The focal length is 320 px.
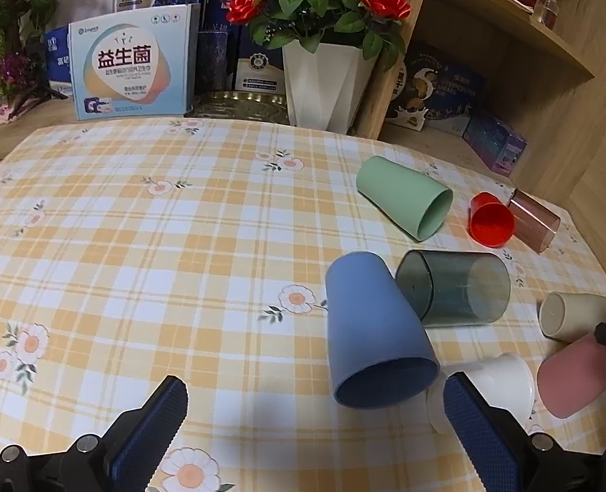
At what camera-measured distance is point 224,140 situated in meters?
0.46

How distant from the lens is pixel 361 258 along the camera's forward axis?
0.805ft

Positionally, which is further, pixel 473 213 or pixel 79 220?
pixel 473 213

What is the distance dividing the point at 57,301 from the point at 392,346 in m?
0.28

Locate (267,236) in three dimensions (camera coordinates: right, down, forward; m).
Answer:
(-0.036, -0.010, 0.323)

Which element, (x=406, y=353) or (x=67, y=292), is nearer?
(x=406, y=353)

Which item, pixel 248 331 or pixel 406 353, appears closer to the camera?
pixel 406 353

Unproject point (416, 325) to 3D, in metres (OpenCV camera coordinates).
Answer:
(0.074, 0.051, 0.193)

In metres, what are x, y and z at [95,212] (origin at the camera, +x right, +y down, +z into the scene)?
(-0.237, -0.046, 0.309)

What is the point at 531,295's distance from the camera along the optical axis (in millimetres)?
341

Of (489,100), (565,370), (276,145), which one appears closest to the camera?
(565,370)

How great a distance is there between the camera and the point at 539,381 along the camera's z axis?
0.793 feet

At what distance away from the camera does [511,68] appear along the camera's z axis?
0.65 meters

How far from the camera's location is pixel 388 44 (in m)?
0.39

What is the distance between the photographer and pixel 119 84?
51.9 cm

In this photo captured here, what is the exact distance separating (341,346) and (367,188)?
241 millimetres

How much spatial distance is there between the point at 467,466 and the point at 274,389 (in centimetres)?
16.6

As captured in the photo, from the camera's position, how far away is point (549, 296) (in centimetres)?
29.8

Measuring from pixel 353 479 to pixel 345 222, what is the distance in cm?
26.6

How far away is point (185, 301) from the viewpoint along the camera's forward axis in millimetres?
250

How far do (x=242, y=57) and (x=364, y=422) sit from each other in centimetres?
78.2

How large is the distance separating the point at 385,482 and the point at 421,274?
16.2cm

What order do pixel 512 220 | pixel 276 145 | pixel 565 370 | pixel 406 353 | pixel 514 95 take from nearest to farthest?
1. pixel 406 353
2. pixel 565 370
3. pixel 512 220
4. pixel 276 145
5. pixel 514 95
